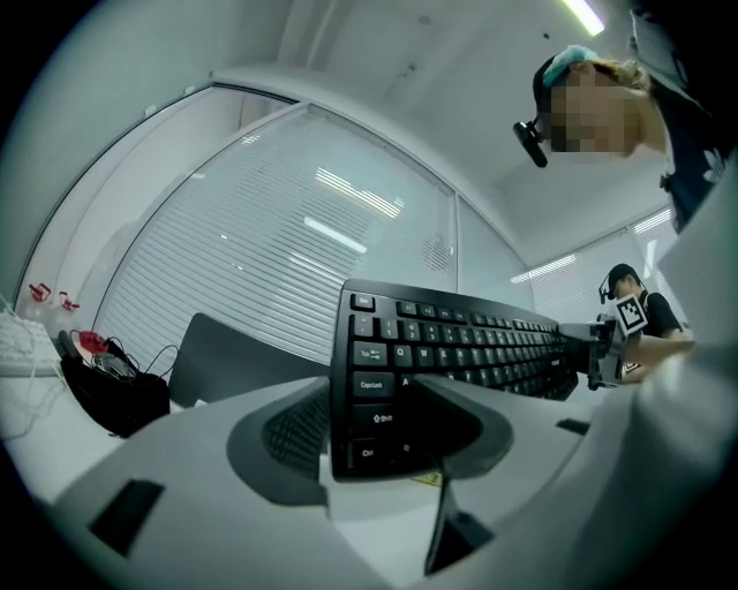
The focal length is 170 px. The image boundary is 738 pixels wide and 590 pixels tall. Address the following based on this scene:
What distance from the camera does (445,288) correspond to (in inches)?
31.17

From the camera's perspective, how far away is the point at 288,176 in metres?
0.585

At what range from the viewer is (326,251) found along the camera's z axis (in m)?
0.572

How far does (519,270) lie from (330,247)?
1849mm

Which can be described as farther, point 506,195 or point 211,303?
point 506,195

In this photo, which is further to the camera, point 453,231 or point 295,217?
point 453,231

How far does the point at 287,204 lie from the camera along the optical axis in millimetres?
552

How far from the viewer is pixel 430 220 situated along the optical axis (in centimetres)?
91.0

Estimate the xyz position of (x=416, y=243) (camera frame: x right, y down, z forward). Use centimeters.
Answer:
(22.6, -24.5, 79.2)

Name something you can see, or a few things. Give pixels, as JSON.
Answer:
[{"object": "keyboard", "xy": [462, 347]}]

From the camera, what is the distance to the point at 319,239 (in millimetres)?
573

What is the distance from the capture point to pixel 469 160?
1415 mm

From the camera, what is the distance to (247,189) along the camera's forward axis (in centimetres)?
49.4

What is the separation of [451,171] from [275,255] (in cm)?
166.9

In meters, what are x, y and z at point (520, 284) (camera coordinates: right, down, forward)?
(1.429, -0.105, 1.337)

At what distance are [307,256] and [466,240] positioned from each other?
1.006 meters

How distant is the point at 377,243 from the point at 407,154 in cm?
92.4

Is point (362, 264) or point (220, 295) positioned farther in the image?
point (362, 264)
